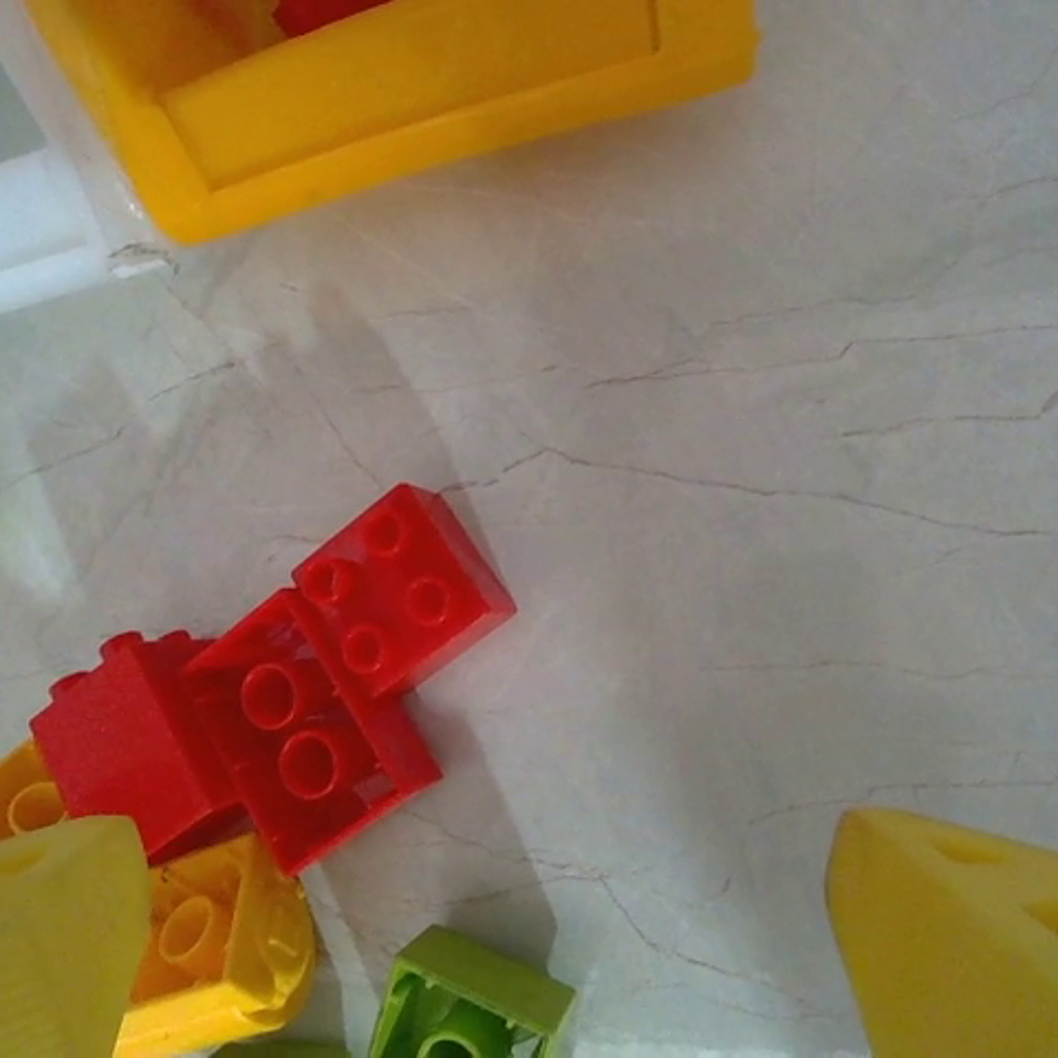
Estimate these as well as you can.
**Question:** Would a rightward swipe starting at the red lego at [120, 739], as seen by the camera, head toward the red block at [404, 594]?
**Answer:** yes

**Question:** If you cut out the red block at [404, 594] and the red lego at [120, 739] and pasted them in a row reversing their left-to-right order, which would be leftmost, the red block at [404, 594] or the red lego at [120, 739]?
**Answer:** the red block

